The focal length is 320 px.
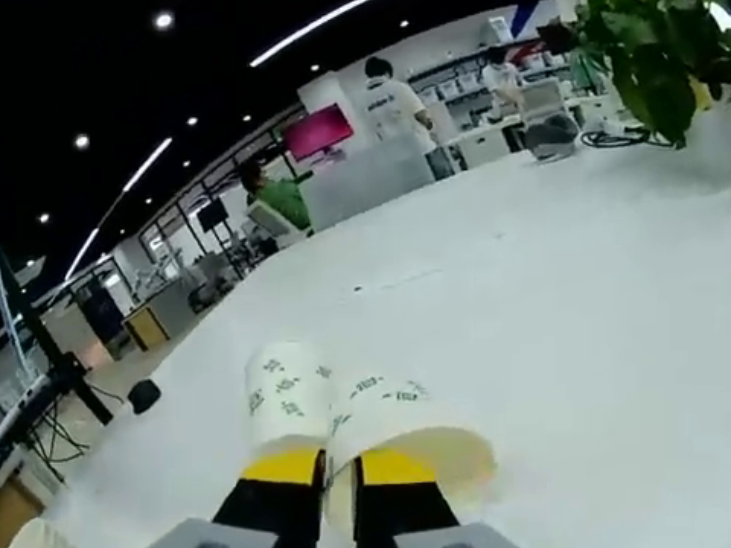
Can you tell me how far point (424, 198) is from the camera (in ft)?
2.65

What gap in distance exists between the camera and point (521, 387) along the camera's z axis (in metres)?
0.17

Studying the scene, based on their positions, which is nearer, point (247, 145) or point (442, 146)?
point (442, 146)

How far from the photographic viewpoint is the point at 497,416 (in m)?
0.17

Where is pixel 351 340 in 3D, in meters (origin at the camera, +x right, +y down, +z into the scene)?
(-0.015, 0.069, 0.331)

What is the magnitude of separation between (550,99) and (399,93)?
1.31 meters

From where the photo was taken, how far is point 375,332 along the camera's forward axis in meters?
0.32

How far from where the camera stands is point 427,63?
4.01 m

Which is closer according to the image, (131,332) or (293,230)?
(293,230)

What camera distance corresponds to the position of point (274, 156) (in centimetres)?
503.9

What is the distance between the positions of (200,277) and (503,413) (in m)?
5.38

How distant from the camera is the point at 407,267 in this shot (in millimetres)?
440

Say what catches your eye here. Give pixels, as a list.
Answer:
- potted plant (669, 40)

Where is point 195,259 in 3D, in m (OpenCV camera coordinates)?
(-2.807, -0.275, 4.805)

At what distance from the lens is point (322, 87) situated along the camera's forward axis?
431.7 centimetres

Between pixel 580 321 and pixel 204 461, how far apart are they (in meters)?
0.34

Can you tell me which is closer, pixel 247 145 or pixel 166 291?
pixel 166 291

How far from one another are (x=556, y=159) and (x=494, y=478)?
0.69 metres
